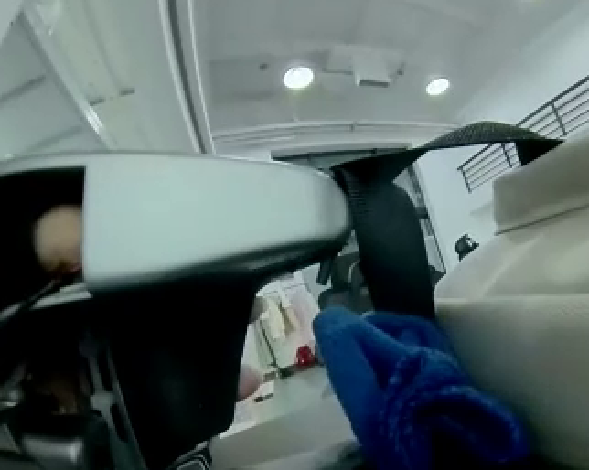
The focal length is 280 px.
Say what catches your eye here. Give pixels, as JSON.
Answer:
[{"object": "blue cloth", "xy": [412, 383]}]

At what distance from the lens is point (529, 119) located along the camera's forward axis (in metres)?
4.318

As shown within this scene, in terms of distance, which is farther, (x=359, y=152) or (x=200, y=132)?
(x=359, y=152)

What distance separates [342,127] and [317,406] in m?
6.610

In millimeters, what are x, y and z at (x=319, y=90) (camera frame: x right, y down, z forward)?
(347, -3021, 5830)

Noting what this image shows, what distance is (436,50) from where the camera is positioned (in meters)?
5.068

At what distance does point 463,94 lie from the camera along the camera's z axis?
587.6 cm

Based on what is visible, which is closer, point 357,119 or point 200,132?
point 200,132

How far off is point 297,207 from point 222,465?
1.206 feet

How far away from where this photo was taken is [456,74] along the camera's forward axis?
543.9cm

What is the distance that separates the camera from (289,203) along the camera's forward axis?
3.18 inches

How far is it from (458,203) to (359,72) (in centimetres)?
382.0

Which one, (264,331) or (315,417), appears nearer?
(315,417)

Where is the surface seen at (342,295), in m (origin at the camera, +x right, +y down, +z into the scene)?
(0.213, 0.274, 1.249)

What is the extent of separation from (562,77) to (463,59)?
2.191 metres

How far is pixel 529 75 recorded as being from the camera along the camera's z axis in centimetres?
420.3

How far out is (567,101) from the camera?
3.412m

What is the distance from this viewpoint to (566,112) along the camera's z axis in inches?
137.06
